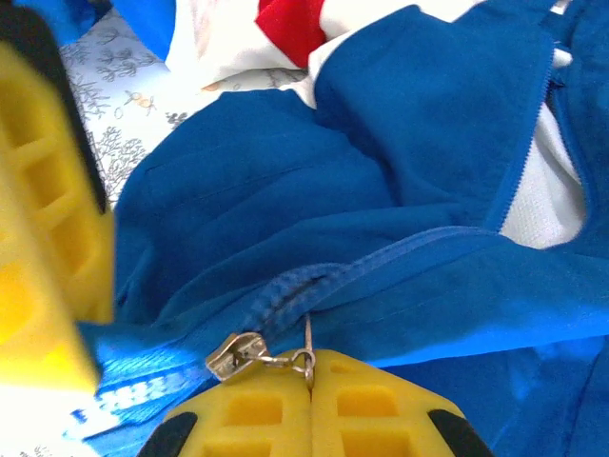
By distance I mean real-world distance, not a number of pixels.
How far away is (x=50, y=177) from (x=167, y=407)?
5.5 cm

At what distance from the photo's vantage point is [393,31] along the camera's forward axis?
0.21 meters

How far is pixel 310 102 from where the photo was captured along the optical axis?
22.8cm

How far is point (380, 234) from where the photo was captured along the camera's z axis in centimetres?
15.6

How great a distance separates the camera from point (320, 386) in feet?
0.24

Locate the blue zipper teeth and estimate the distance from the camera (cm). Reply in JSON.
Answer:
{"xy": [319, 281], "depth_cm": 10.4}

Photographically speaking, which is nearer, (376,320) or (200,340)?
(200,340)

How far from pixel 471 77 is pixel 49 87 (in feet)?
0.67

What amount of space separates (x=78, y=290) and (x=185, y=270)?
8.3 cm

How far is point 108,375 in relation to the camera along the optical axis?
7.5 centimetres

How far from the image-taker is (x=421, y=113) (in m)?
0.19

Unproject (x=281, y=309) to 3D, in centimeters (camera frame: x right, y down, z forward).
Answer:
(-0.7, 2.1, 9.4)

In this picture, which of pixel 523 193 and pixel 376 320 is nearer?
pixel 376 320

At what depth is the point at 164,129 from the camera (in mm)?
229

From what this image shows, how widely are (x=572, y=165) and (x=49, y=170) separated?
26.8 centimetres

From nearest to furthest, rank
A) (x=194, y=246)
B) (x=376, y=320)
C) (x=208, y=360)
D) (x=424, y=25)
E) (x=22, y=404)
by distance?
(x=22, y=404), (x=208, y=360), (x=376, y=320), (x=194, y=246), (x=424, y=25)

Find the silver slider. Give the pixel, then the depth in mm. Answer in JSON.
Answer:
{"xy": [234, 352], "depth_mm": 76}

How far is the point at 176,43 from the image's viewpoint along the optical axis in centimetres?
22.8

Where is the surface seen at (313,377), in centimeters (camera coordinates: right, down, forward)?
(0.1, 3.0, 7.6)
